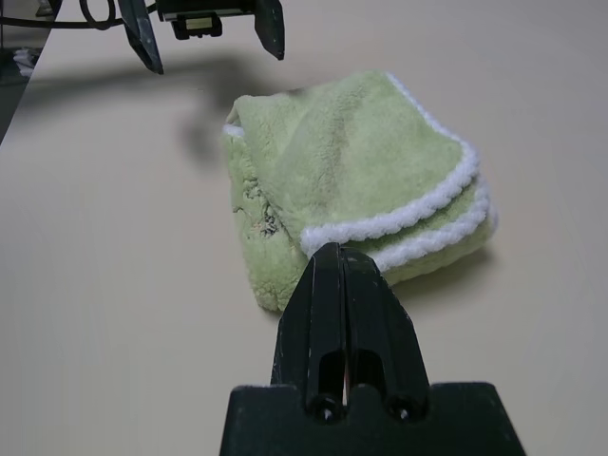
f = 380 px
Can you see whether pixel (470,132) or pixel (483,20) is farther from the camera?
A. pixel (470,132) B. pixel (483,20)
B
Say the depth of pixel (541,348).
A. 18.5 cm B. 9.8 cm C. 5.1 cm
A
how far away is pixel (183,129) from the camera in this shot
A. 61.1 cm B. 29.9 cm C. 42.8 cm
B
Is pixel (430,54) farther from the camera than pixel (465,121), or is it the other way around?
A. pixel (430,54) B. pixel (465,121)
A
